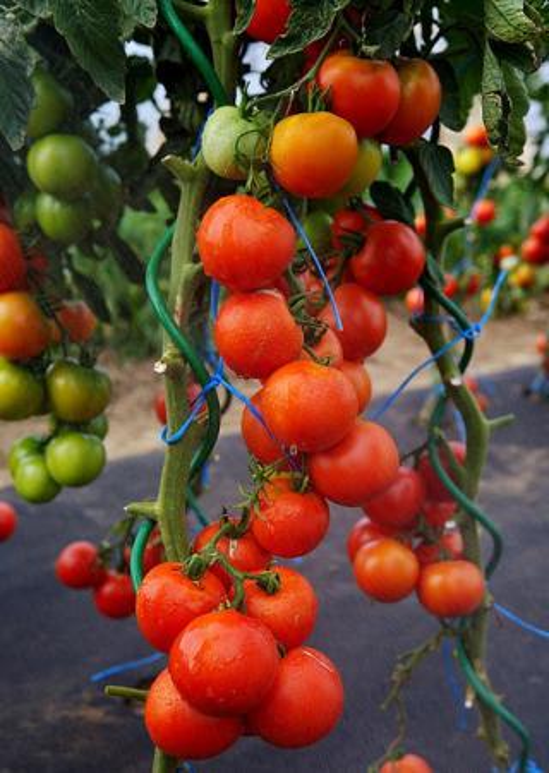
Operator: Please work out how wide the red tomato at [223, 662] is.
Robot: 2.4 inches.
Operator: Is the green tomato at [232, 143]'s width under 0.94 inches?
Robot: No.
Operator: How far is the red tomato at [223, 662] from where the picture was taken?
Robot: 29.9 inches.
